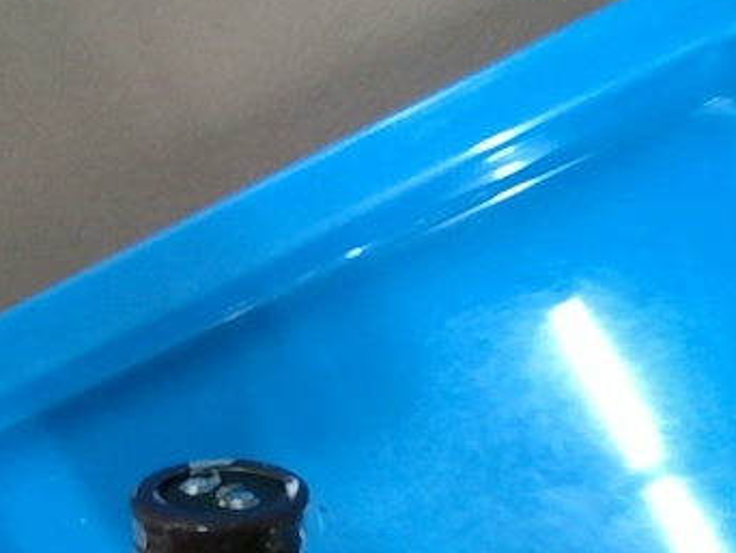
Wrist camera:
How far does the camera sit from the smooth bright-blue rectangular plastic tray at pixel (123, 298) (centimeters)? Number only. 15.0
In this picture, how far from the camera is point (511, 493) (centimeters)? Number only. 19.0
What's the depth to point (276, 196) (centimeters)? Number only. 14.8
From the camera, how far is point (95, 483) (centimeters)? Number only. 18.7
